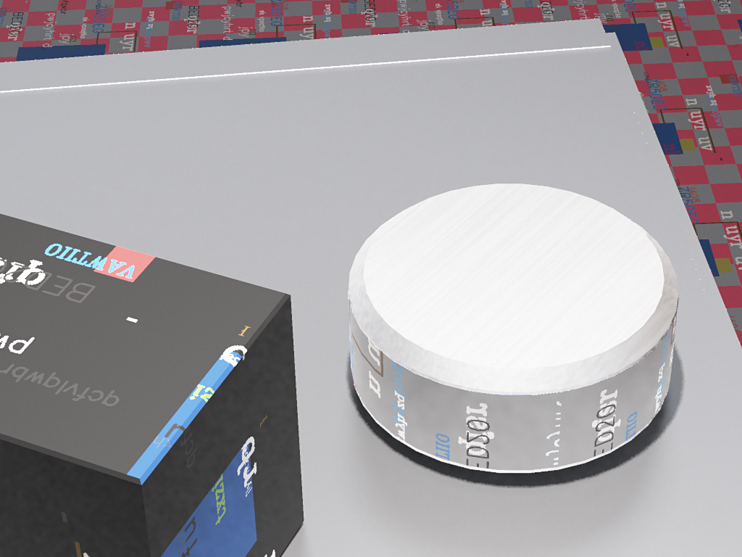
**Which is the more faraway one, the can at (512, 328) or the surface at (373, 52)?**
surface at (373, 52)

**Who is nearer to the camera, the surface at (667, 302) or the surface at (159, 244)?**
surface at (667, 302)

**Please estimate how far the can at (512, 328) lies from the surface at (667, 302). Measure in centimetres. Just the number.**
4.1

